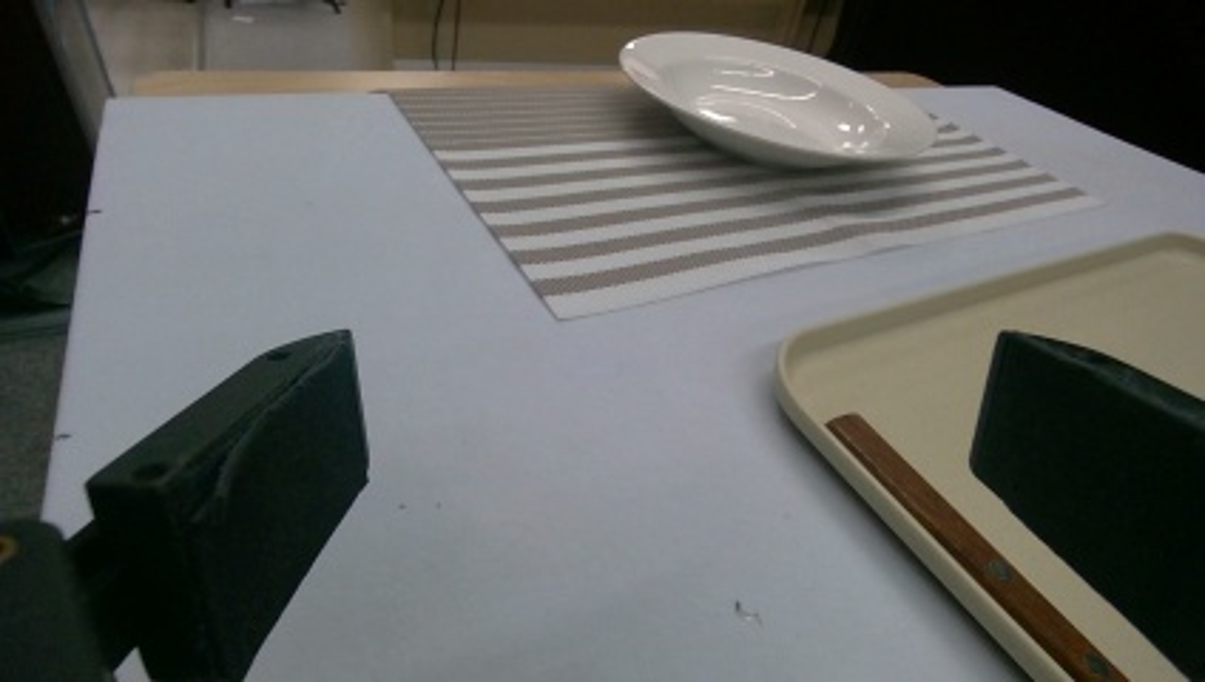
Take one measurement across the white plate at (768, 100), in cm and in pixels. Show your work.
Actual span ≈ 19.7 cm
Edges: (623, 67), (931, 144)
Span in the image = √((931 − 623)² + (144 − 67)²) = 317 px
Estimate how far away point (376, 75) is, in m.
0.463
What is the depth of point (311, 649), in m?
0.140
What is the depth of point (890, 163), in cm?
43.8
